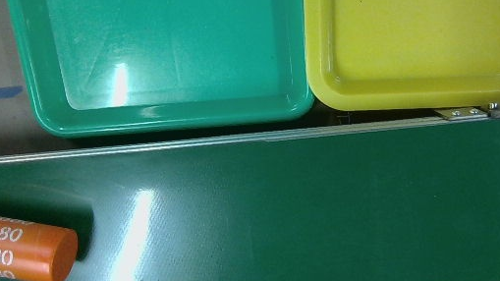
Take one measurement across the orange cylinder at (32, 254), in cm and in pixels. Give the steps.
Physical span: about 4.5 cm
Edge pixels: (28, 280), (37, 223)
Apparent span = sqrt((37 - 28)^2 + (280 - 223)^2) = 58 px
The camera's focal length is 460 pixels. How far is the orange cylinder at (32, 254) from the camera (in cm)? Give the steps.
Depth = focal length * physical span / apparent span = 460 * 4.5 / 58 = 35.7 cm
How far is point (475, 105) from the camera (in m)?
0.401
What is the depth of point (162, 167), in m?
0.372
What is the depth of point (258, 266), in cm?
39.7
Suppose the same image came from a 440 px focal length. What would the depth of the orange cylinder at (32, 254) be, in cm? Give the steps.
Depth = focal length * physical span / apparent span = 440 * 4.5 / 58 = 34.1 cm
